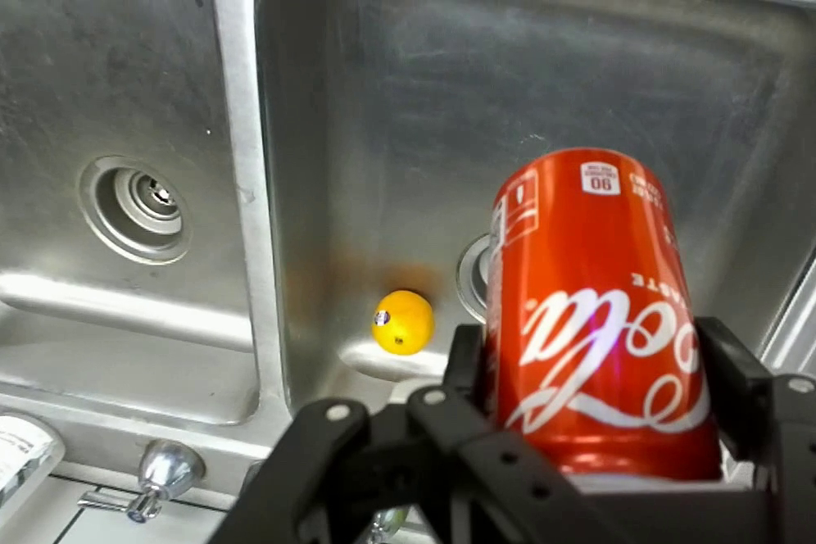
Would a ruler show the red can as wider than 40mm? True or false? True.
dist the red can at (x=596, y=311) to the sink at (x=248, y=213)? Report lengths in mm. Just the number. 339
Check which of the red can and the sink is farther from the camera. sink
